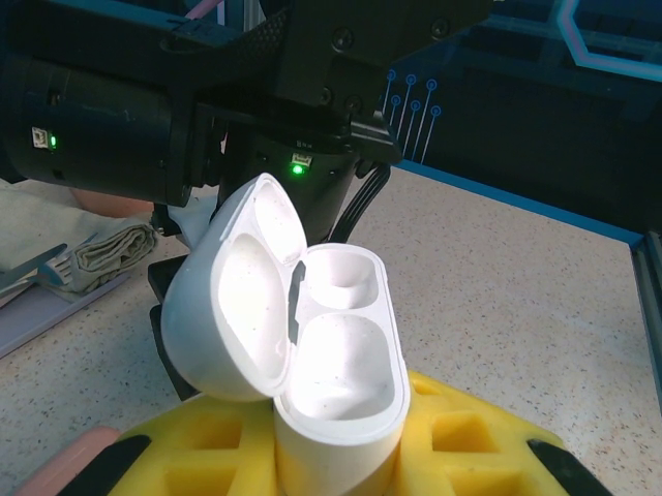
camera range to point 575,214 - 642 millimeters.
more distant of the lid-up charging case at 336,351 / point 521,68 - Point 521,68.
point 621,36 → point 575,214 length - 254 millimeters.
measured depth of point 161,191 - 151 millimeters.
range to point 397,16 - 110 millimeters.
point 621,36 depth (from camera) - 526 millimeters.
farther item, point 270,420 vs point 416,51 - Point 416,51.
